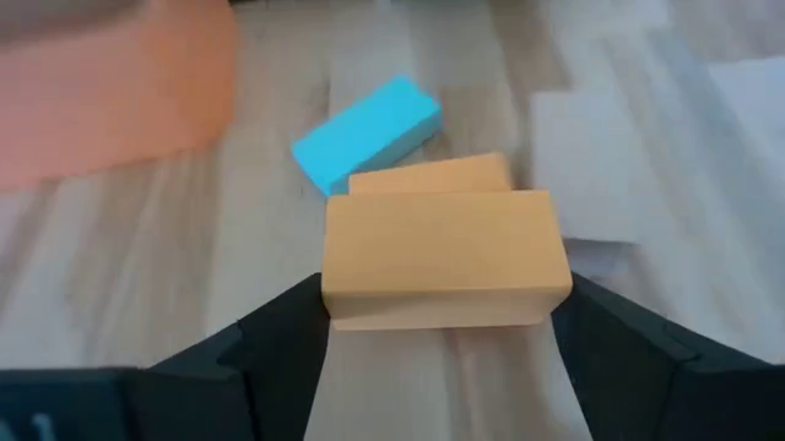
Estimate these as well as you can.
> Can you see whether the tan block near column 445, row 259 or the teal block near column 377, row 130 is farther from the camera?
the teal block
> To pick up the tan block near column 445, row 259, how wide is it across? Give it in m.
roughly 0.037 m
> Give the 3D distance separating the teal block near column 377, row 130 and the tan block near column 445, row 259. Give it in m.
roughly 0.086 m
